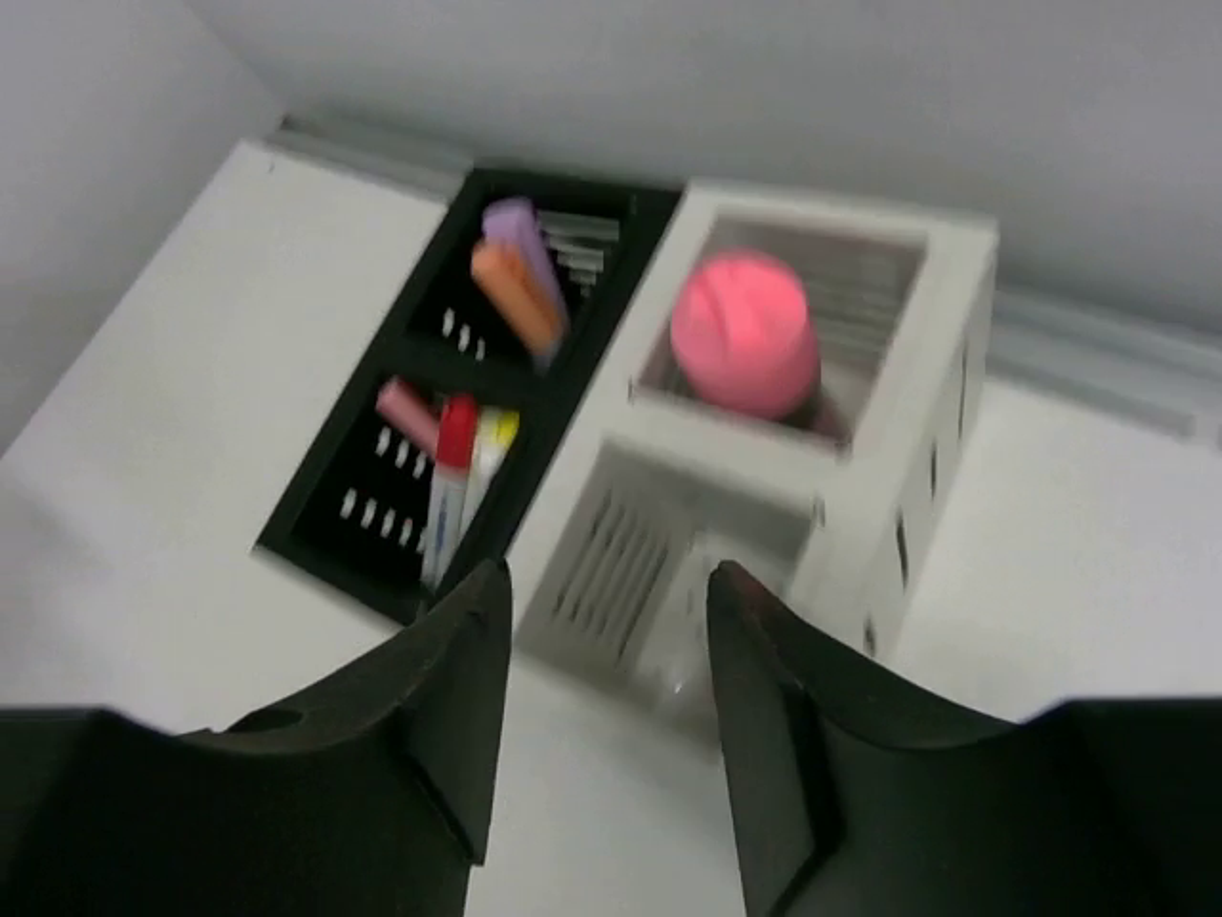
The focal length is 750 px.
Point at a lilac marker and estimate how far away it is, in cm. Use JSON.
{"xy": [510, 220], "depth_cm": 31.0}
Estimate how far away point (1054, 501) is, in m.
0.311
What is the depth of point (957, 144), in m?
0.335
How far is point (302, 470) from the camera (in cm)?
29.6
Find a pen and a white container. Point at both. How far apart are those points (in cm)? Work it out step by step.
Pen: at (461, 415), depth ~ 27.7 cm
White container: at (669, 486), depth ~ 27.0 cm
Difference across the image ~ 8.1 cm
Depth difference = 27.7 - 27.0 = 0.7 cm
Total distance = sqrt(difference across the image**2 + depth difference**2) = sqrt(8.1**2 + 0.7**2) = 8.1 cm
